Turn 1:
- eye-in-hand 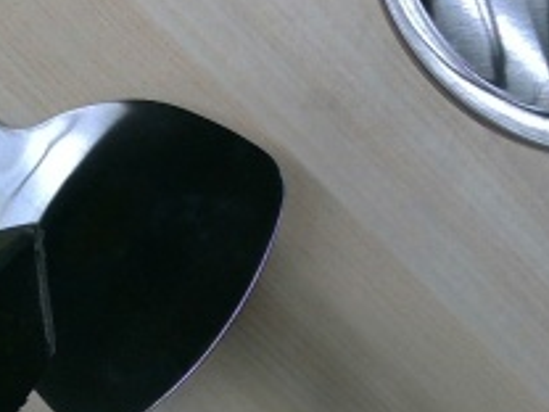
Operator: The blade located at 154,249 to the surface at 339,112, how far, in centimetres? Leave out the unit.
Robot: 6.9
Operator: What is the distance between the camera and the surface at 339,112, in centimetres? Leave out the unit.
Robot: 17.4
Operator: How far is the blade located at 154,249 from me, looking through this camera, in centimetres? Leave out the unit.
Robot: 15.1
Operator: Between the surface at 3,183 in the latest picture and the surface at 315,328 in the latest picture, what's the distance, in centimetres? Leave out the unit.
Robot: 9.9
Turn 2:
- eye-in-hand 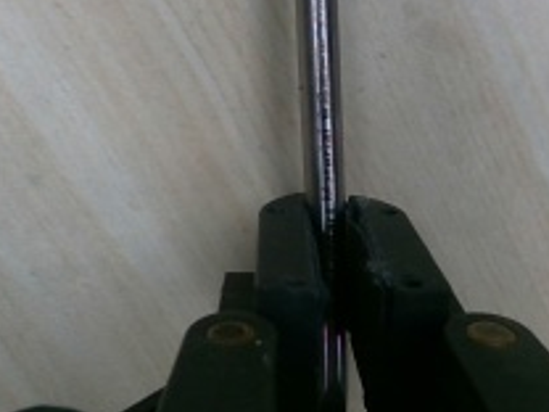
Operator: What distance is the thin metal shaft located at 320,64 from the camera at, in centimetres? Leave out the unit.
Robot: 9.4
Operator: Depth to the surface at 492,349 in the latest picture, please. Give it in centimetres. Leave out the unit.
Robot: 6.8
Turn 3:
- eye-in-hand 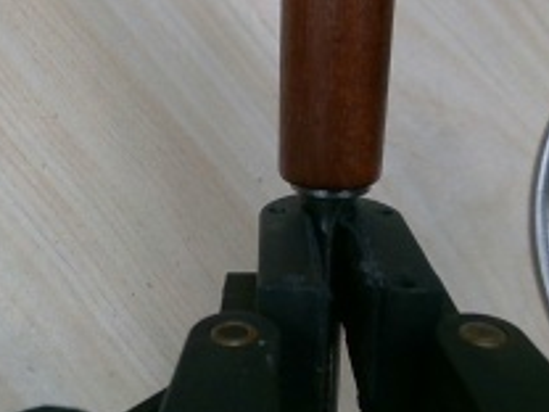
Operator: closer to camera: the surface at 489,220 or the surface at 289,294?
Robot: surface at 289,294
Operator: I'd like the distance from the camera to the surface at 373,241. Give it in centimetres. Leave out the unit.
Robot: 9.0
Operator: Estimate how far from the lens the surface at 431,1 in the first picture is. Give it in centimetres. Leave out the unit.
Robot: 17.5
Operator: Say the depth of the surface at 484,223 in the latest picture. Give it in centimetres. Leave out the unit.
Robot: 17.6
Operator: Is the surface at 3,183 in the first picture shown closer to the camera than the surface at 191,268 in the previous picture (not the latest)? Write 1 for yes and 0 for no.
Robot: 0
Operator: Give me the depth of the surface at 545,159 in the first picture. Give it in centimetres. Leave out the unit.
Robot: 17.7
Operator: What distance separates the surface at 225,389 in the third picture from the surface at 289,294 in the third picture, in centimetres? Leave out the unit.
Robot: 1.8
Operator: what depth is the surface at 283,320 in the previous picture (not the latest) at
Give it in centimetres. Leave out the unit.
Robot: 7.3
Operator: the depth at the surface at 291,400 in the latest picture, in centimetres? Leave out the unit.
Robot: 7.8
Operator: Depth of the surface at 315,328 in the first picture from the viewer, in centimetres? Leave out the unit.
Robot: 17.0
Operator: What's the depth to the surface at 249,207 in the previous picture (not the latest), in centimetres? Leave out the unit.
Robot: 11.3
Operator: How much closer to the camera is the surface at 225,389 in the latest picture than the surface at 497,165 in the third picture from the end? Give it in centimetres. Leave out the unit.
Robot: 11.4
